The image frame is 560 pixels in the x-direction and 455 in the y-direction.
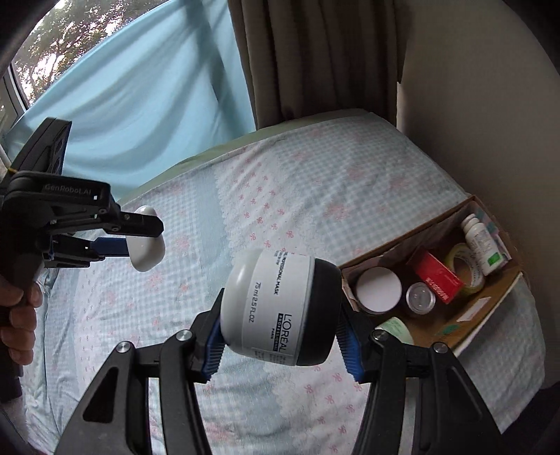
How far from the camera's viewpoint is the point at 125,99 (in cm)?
54.0

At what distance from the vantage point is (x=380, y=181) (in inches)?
17.58

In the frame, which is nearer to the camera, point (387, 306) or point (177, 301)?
point (387, 306)

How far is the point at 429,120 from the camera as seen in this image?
0.545m

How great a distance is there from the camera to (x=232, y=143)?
639 millimetres

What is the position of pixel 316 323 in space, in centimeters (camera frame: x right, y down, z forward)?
(1.4, 3.2, 7.7)

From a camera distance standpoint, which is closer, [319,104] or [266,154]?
[266,154]

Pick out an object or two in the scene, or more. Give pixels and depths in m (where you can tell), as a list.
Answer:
- red packet (439, 277): 0.257 m
- hair mask jar (284, 308): 0.077 m
- white-lidded jar (380, 289): 0.280 m
- white pill bottle (481, 245)
- cardboard box (479, 311)
- small clear-lidded pot (422, 298)

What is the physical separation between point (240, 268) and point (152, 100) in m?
0.908

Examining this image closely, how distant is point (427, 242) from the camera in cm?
30.9

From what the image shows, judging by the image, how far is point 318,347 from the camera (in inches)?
3.06

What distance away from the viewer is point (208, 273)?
1.363 ft

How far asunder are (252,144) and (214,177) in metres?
0.154

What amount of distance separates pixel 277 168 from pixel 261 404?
51.8 centimetres

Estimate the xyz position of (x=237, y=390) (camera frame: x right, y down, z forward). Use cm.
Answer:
(-7.2, 25.2, 28.8)

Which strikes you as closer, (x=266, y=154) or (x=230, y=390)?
(x=230, y=390)

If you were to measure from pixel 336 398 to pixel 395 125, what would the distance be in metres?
0.952

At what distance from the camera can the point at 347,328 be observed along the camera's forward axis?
0.267ft
